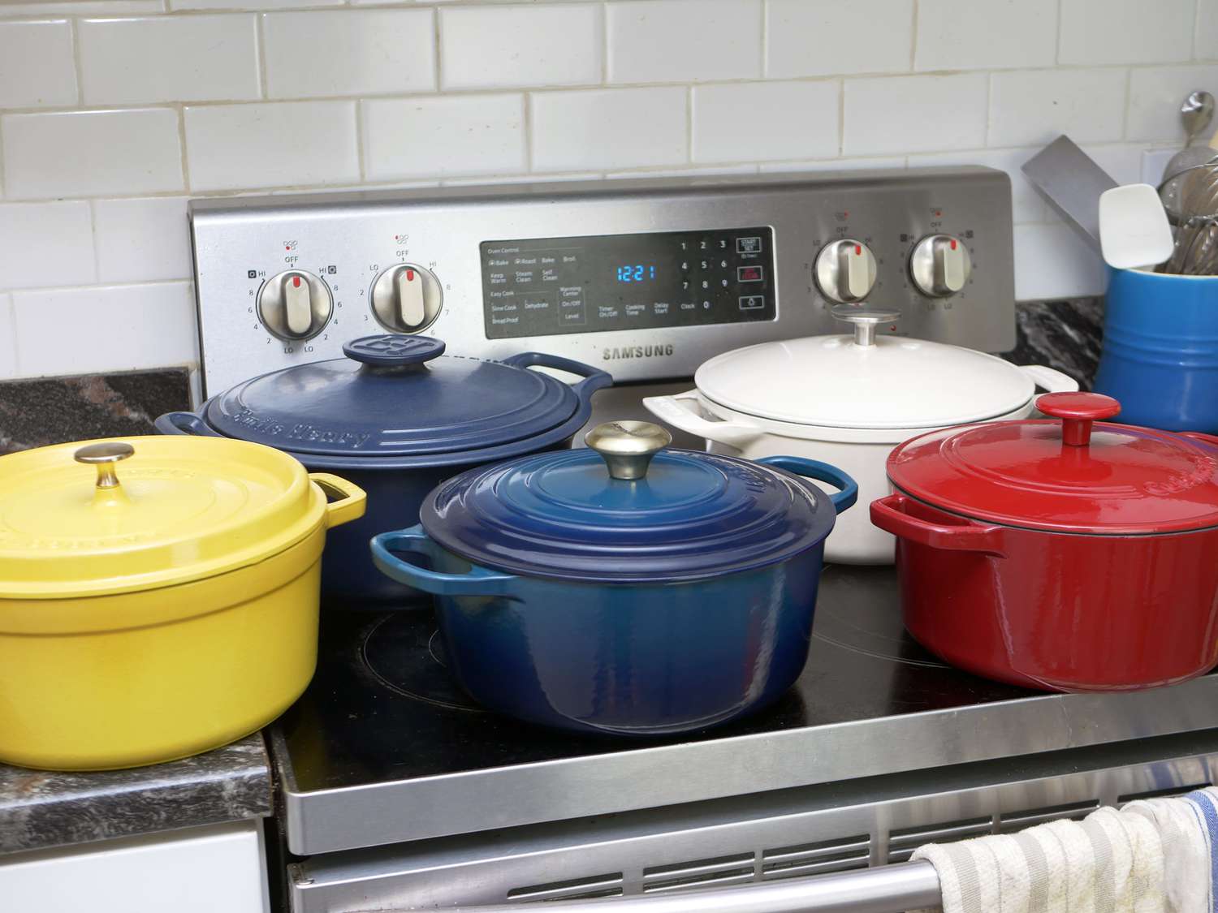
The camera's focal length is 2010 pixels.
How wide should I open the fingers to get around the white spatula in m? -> The white spatula measures 0.06 m across.
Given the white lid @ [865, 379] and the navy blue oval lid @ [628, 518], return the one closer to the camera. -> Of the white lid @ [865, 379] and the navy blue oval lid @ [628, 518], the one in front from the camera's view is the navy blue oval lid.
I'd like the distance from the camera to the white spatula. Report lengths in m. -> The distance from the camera to the white spatula is 1.83 m.
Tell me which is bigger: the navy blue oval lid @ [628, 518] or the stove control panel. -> Between the navy blue oval lid @ [628, 518] and the stove control panel, the physically larger object is the stove control panel.
